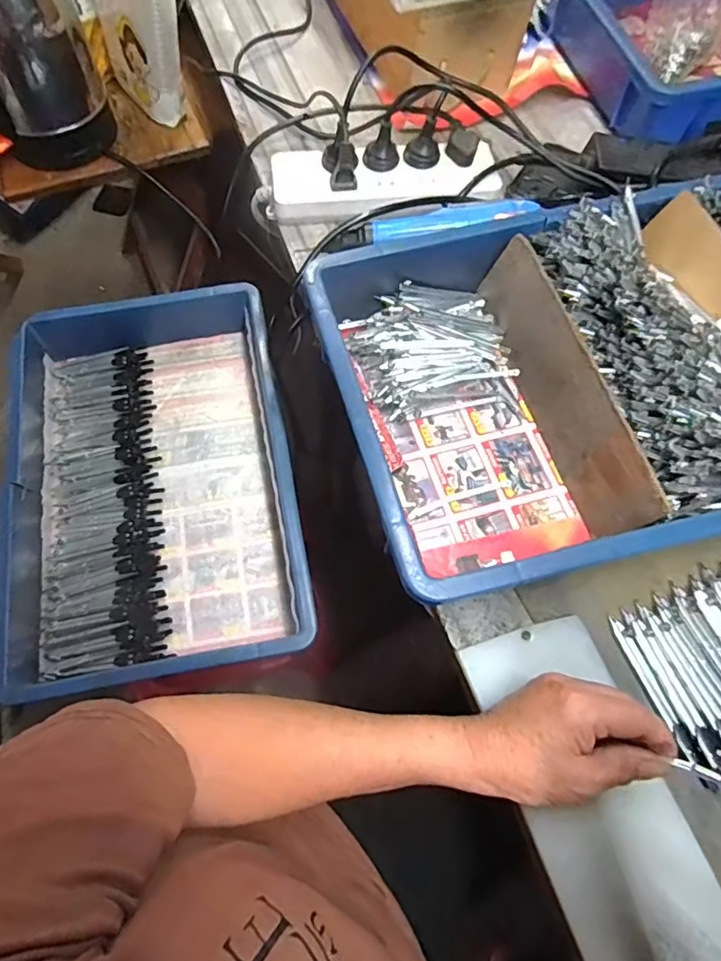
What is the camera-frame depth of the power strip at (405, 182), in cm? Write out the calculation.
Edges: (270, 188), (501, 178)
Physical span across the view ≈ 23.9 cm
Span in the image = √((501 − 270)² + (188 − 178)²) = 231 px
Focal length ≈ 540 px
Depth = focal length × physical span / span in the image = 540 × 23.9 / 231 = 55.9 cm
